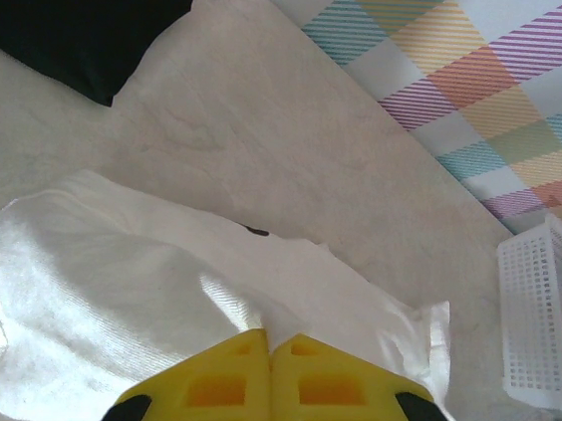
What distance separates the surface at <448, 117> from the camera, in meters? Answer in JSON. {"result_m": 0.625}
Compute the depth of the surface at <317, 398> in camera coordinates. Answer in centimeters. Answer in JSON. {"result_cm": 7.3}
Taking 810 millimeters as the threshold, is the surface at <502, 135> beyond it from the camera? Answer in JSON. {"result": false}
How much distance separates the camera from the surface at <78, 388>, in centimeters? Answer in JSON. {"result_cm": 17.5}
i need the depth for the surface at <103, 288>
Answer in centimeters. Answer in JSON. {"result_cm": 18.3}
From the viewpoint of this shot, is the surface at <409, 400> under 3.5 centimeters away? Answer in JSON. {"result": false}
